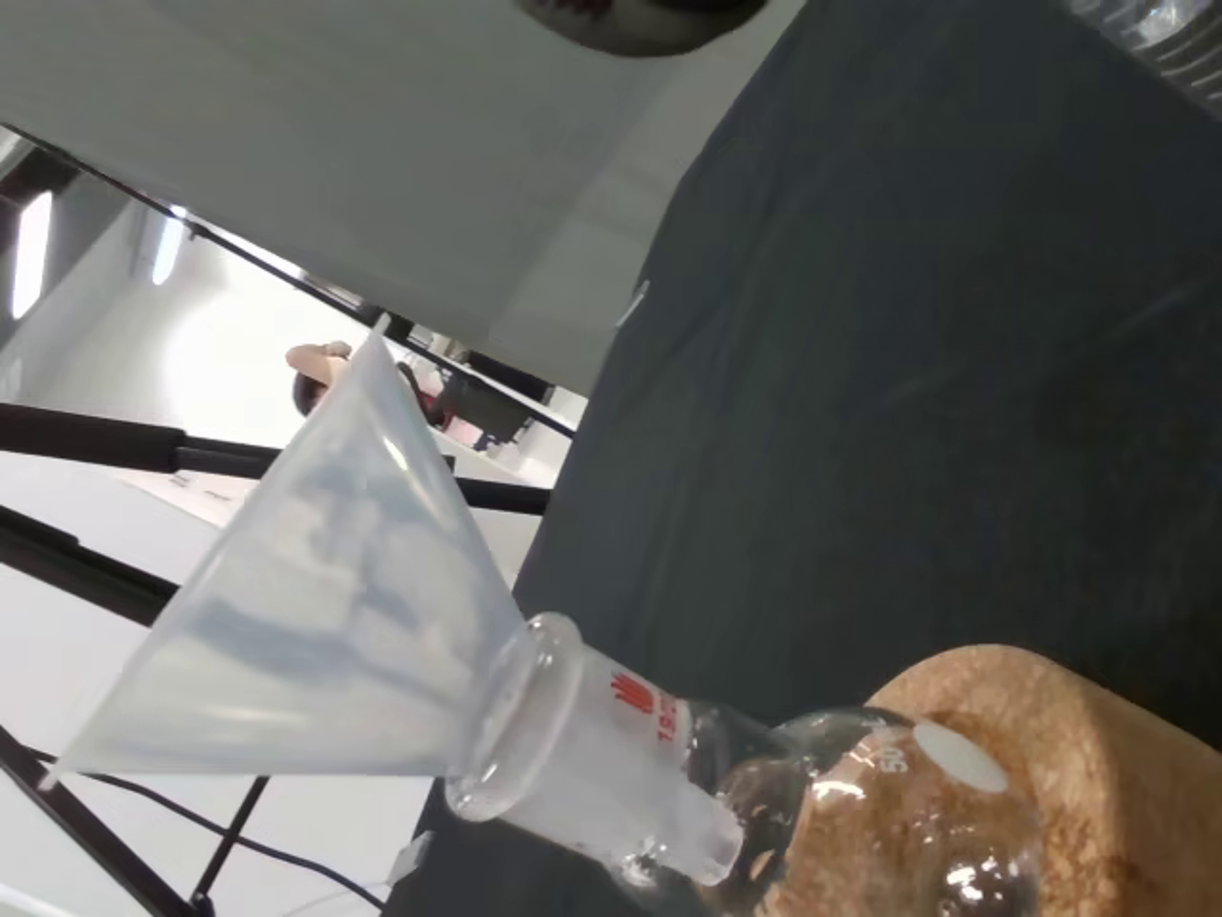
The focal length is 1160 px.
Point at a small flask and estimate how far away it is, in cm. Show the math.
Location: (846, 812)
Opposite edges: (477, 726), (1036, 887)
Apparent size = √((1036 − 477)² + (887 − 726)²) = 582 px
True size ≈ 6.8 cm
Distance = focal length × true size ÷ apparent size = 1160 × 6.8 ÷ 582 = 13.6 cm
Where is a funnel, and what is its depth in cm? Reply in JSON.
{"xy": [329, 644], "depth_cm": 12.0}
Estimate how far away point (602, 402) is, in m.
0.732
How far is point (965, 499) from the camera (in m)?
0.258
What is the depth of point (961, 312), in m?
0.308
